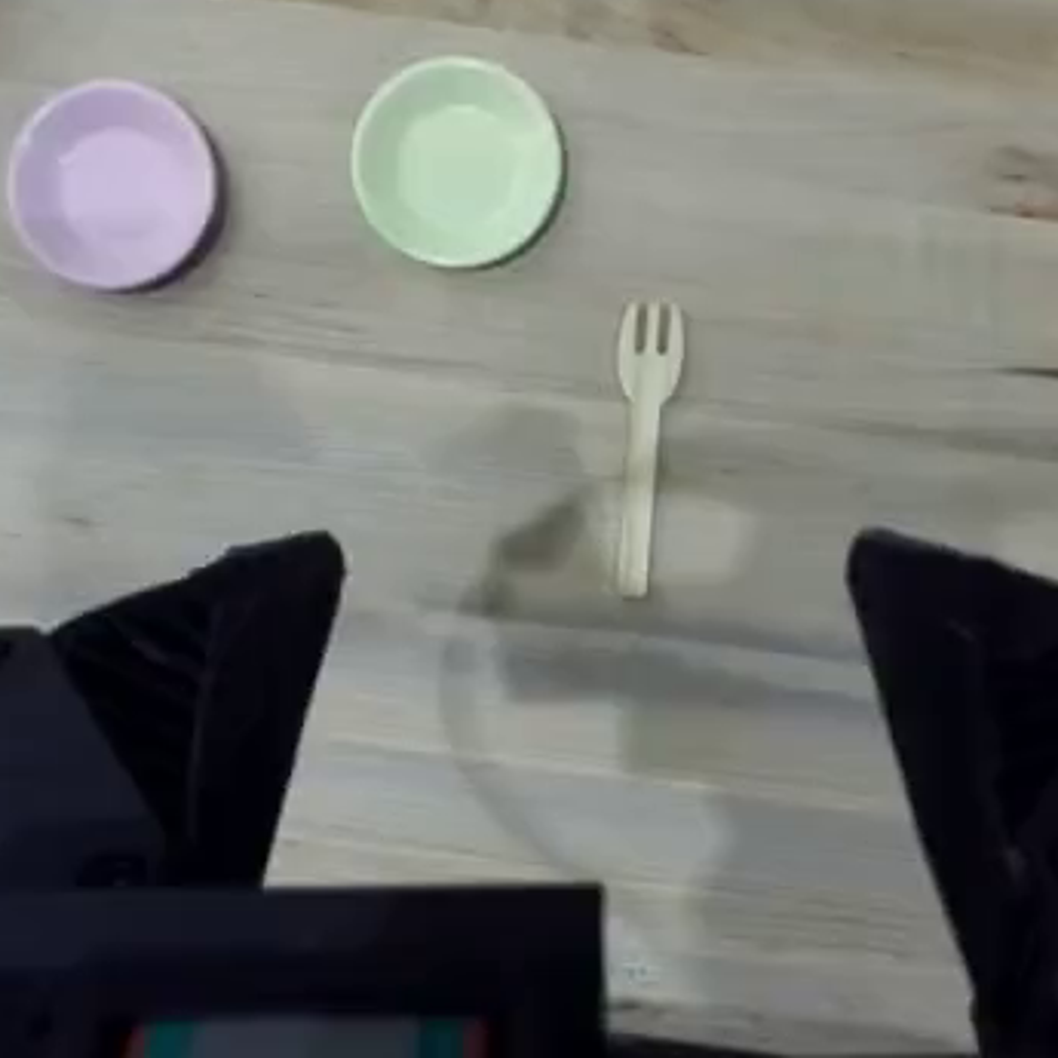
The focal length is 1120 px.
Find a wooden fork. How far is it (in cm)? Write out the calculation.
Position in the image: (645, 440)
Endpoints: (644, 597), (652, 302)
Apparent size = sqrt((652 - 644)^2 + (597 - 302)^2) = 295 px
True size ≈ 11.3 cm
Distance from the camera = focal length * true size / apparent size = 1120 * 11.3 / 295 = 42.9 cm
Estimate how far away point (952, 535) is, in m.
0.433
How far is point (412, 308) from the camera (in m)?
0.434
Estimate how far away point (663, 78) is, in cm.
43.3
